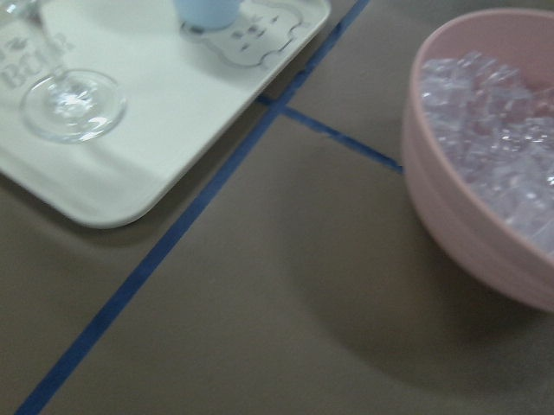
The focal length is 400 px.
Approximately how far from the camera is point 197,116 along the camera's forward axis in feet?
0.96

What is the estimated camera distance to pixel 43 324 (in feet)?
0.71

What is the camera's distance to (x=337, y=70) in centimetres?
32.7

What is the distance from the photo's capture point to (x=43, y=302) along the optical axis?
222 mm

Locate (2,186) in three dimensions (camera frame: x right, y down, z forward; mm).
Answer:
(-170, -15, 248)

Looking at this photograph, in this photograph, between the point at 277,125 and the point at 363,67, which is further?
the point at 363,67

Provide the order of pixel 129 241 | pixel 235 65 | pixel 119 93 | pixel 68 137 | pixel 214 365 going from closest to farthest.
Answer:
pixel 214 365 → pixel 129 241 → pixel 68 137 → pixel 119 93 → pixel 235 65

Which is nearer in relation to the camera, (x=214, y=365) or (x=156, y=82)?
(x=214, y=365)

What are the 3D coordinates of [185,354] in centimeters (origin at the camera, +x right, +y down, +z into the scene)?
(-5.0, 7.8, 21.8)

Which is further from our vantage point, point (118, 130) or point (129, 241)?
point (118, 130)

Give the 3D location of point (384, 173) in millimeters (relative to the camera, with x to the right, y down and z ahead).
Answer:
(76, -26, 284)

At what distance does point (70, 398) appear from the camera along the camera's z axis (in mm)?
203

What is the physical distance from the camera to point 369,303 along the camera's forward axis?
0.24m

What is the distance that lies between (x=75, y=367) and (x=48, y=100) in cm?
18.5

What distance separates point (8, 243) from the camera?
231mm

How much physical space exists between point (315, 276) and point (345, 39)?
213 millimetres

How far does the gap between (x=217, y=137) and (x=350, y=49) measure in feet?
0.47

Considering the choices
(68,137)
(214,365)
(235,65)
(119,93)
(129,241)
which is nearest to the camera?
(214,365)

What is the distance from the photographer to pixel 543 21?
25.3 cm

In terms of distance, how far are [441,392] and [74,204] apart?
9.60 inches

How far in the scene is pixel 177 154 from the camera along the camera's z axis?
276mm

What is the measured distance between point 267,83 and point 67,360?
0.23 metres

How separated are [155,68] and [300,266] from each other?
193 millimetres
